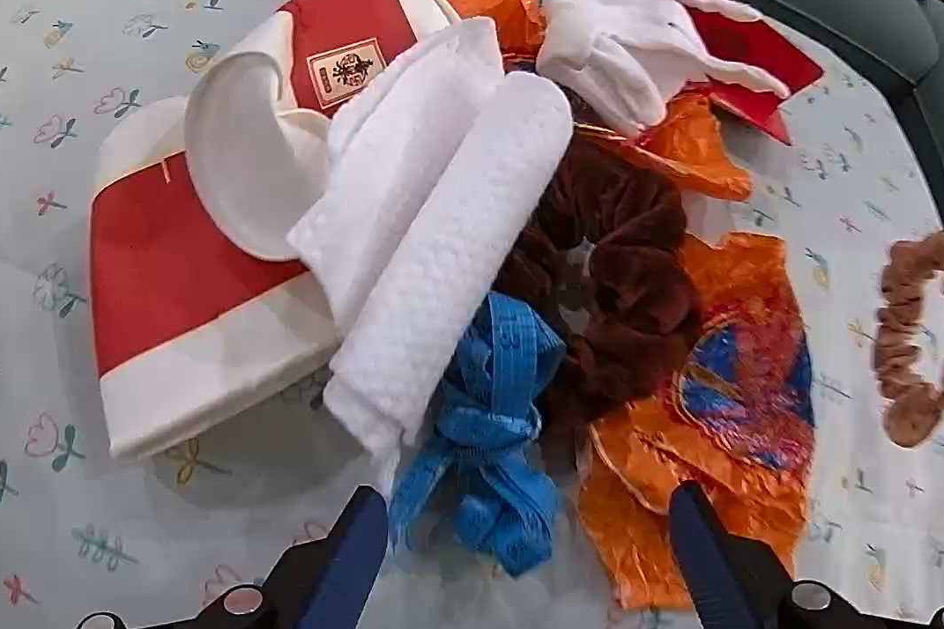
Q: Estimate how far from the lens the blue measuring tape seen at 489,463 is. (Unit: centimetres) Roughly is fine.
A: About 14 centimetres.
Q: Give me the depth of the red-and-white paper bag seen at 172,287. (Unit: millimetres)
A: About 114 millimetres.
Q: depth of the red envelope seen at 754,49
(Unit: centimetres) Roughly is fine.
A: About 21 centimetres.
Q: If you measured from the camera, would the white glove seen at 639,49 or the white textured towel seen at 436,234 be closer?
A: The white textured towel.
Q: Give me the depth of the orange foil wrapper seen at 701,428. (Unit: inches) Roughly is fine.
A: About 6 inches.
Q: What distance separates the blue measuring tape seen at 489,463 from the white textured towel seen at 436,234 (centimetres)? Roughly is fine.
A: About 6 centimetres.
